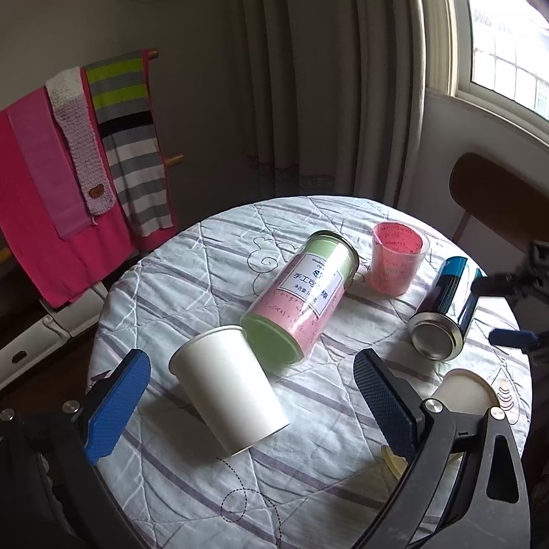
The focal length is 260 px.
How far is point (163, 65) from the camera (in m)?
0.838
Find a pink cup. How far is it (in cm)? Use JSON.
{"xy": [395, 262], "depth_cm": 24.0}
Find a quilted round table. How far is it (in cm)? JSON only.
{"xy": [213, 262], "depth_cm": 33.8}
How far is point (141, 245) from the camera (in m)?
0.998
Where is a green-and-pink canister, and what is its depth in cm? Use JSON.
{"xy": [303, 299], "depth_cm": 20.8}
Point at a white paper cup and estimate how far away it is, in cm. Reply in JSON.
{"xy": [229, 388], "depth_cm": 16.6}
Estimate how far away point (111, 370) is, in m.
0.236
